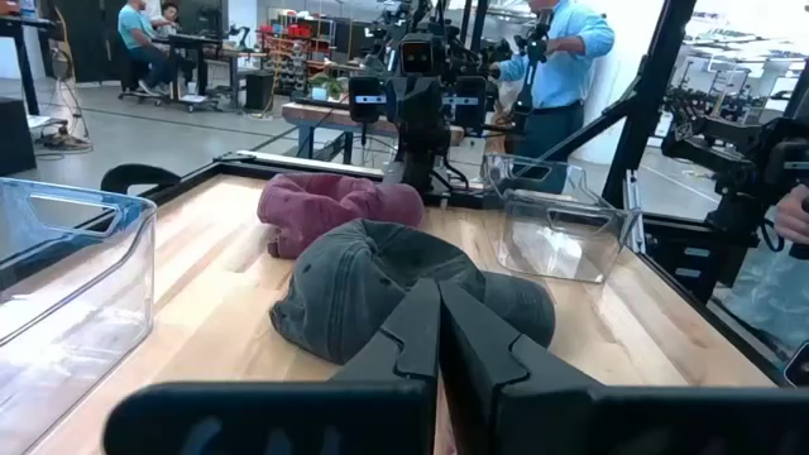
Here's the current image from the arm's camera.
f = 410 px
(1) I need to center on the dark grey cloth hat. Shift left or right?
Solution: Left.
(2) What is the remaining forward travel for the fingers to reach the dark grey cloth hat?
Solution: Roughly 204 mm.
